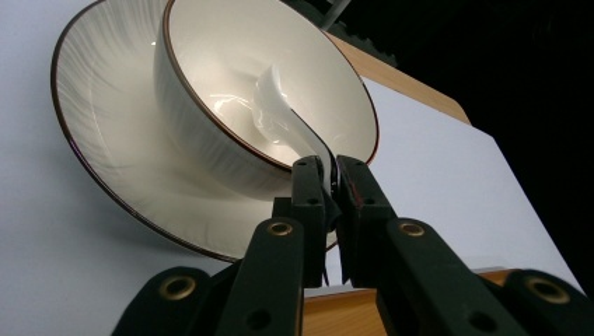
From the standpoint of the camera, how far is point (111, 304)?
0.428 feet

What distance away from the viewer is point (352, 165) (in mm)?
108

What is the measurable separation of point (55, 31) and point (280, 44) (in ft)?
0.435

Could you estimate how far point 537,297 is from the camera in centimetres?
5.3

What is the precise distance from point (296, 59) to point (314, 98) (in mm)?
30

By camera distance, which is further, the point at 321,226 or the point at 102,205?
the point at 102,205

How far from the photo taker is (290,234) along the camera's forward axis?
0.069 meters

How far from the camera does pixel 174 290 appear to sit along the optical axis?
5.8 cm

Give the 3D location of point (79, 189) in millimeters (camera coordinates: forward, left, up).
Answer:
(141, 102, -10)

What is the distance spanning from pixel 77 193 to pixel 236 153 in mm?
85

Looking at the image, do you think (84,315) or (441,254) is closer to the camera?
(441,254)

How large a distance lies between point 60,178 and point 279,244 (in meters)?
0.129

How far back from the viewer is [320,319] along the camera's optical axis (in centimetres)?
18.2

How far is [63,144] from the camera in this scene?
146 millimetres

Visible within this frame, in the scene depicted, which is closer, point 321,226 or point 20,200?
point 321,226

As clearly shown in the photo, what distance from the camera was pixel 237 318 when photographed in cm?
4.8

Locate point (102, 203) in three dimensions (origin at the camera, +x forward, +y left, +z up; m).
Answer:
(0.143, 0.092, -0.017)

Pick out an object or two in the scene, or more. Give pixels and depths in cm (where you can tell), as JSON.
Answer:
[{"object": "spoon", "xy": [283, 116]}, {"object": "bowl", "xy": [210, 126], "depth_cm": 10.8}]
